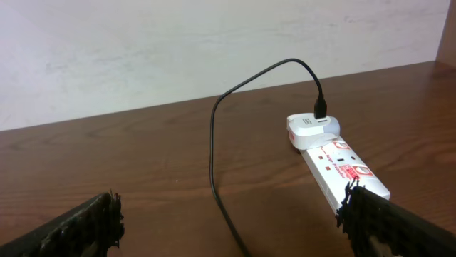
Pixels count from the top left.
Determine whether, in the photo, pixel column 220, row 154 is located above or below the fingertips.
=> Above.
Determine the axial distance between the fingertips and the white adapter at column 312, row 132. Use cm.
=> 23.6 centimeters.
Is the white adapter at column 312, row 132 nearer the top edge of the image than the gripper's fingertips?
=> Yes.
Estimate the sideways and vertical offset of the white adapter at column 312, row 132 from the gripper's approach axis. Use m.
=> 0.126 meters to the right / 0.077 meters down.
